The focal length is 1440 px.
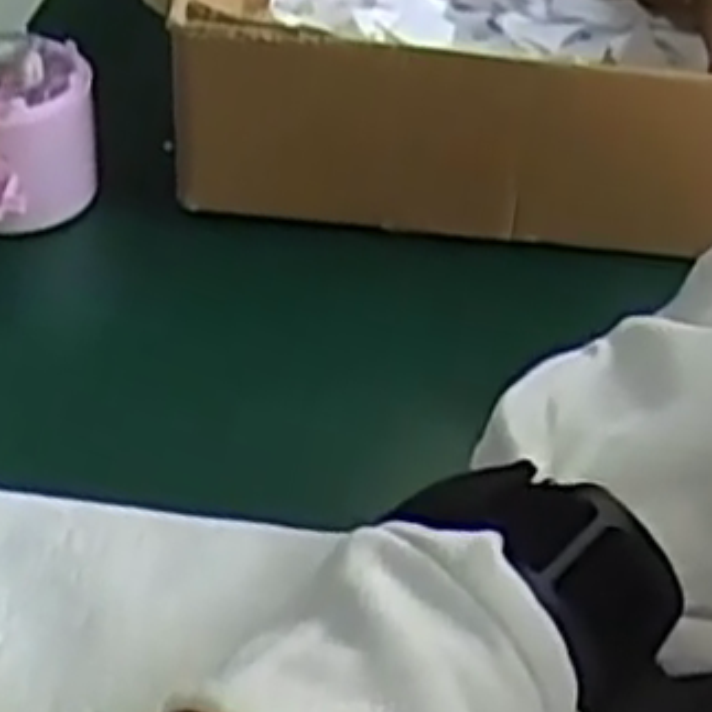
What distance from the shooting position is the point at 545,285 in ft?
1.590

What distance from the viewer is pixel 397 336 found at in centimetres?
48.8

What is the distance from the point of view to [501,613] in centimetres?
25.2

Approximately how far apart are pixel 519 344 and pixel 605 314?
3.1cm

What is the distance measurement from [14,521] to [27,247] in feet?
0.439

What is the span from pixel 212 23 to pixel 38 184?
3.19 inches

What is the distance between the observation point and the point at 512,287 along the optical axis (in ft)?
1.596

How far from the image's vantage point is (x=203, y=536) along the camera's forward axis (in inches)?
14.72

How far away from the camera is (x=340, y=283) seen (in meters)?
0.489

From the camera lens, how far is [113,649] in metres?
0.345

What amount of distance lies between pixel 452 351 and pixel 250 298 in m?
0.070

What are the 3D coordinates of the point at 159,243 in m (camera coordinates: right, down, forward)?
(-0.067, -0.039, 0.496)

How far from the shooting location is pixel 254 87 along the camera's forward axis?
0.454 metres

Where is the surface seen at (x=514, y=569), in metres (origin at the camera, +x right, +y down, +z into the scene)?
(0.028, 0.038, 0.257)

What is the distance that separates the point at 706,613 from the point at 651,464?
0.114 feet

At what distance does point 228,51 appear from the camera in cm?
44.6

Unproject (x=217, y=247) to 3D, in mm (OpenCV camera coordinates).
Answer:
(-47, -37, 491)
